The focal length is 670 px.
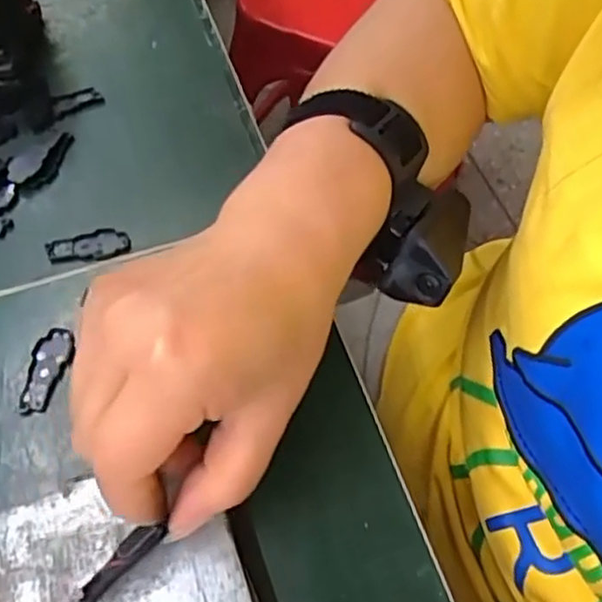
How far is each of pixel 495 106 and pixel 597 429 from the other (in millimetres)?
172

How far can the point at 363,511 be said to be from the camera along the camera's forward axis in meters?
0.264

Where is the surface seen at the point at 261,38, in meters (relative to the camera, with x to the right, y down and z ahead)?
(-0.053, -0.357, 0.907)

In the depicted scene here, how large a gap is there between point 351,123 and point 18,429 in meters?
0.188

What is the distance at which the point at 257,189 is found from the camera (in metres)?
0.259

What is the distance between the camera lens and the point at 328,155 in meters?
0.265

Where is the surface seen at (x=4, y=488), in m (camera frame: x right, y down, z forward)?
(-0.118, 0.074, 0.277)

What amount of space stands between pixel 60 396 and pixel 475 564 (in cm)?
21.5

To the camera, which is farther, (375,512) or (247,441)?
(375,512)

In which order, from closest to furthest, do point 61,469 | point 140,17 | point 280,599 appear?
point 280,599
point 61,469
point 140,17

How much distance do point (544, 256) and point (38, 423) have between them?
218 mm

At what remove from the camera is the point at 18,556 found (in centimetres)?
24.7

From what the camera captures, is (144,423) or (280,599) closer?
(144,423)

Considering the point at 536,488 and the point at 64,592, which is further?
the point at 536,488

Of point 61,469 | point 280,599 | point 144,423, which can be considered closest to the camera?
point 144,423

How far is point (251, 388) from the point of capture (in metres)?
0.214

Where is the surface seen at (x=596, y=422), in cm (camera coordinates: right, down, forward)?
(10.7, 4.4, 24.1)

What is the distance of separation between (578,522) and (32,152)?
12.53 inches

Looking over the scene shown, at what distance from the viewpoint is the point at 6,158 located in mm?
365

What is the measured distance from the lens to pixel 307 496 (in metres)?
0.267

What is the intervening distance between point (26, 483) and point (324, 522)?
0.395 feet

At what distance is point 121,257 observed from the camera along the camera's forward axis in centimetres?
33.1

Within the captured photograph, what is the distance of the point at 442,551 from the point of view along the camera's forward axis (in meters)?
0.353
